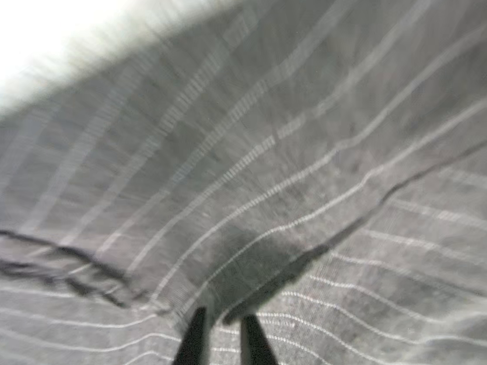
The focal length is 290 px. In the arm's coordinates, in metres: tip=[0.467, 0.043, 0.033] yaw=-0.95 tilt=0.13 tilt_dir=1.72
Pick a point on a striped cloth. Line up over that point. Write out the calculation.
Striped cloth: at (314, 199)
Spot straight below the gripper: (228, 271)
Gap right in the image ≈ 0.028 m
Gap up in the image ≈ 0.033 m
Image right, in the arm's axes = (cos(yaw), sin(yaw)) = (cos(-0.95), sin(-0.95)) = (0.582, -0.813)
Image up, in the arm's axes = (-sin(yaw), cos(yaw)) = (0.813, 0.582)
Move = gap right × image right + gap up × image up = 0.028 × (0.582, -0.813) + 0.033 × (0.813, 0.582) = (0.043, -0.004) m
Goal = tip + move = (0.467, 0.043) + (0.043, -0.004) = (0.510, 0.039) m
Length of the move = √(0.043² + (-0.004)²) = 0.043 m
Already lined up (within 0.02 m)? 0.043 ≥ 0.02, so no
